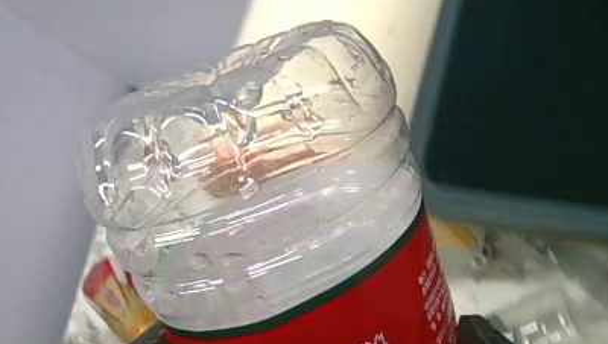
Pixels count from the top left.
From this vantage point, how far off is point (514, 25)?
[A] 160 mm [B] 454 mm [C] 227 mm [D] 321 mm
D
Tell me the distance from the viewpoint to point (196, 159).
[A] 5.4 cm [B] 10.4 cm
B
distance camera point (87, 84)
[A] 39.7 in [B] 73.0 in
A
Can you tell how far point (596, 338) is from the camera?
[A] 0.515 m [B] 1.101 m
A
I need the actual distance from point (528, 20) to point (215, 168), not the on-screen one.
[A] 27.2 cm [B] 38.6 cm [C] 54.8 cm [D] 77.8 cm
A
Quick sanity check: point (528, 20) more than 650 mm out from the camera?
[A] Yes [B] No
B
